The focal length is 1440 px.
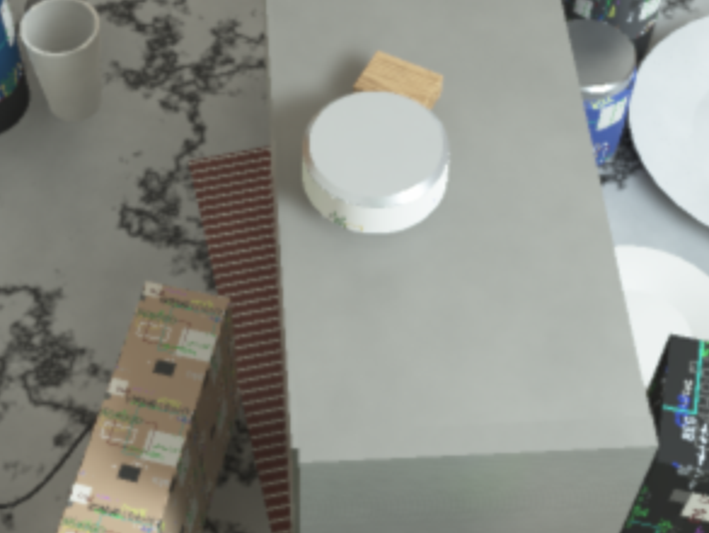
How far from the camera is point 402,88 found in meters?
0.877

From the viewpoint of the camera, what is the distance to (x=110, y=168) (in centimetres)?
121.1

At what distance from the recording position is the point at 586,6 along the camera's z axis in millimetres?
1218

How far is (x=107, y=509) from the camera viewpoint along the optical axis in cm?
87.9

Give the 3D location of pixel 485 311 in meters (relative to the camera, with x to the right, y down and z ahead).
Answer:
(0.072, 0.025, 0.814)

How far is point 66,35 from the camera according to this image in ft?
3.987

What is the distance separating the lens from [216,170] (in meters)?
1.209

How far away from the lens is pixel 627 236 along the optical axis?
1.186 m

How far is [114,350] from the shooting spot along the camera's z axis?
1115 millimetres

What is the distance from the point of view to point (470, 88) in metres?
0.902
